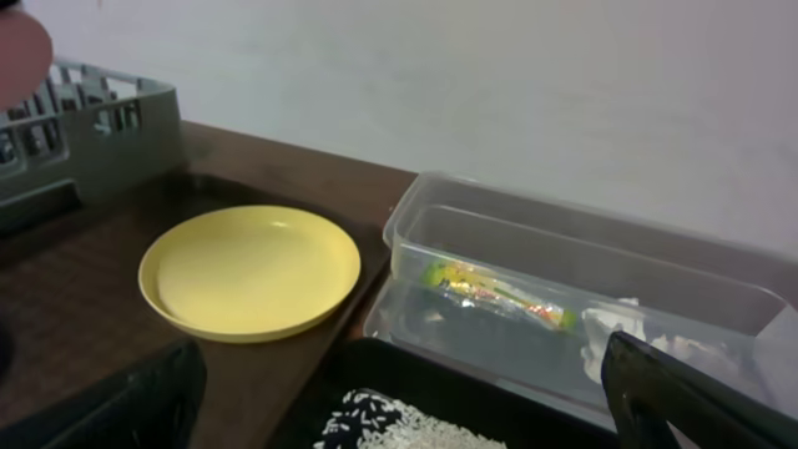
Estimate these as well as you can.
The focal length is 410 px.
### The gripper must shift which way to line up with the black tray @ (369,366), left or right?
It's left for the black tray @ (369,366).

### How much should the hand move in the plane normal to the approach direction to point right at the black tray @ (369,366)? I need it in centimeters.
Move 1.9 cm to the left and 13.9 cm down.

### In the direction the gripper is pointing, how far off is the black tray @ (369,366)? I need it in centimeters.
I'd say 14.5 cm.

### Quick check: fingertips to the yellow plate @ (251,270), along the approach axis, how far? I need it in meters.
Around 0.250 m to go.

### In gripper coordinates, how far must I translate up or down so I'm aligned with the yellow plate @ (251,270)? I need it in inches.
It's 4.9 in down.

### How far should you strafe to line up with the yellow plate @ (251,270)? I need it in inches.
Close to 5.3 in to the left.

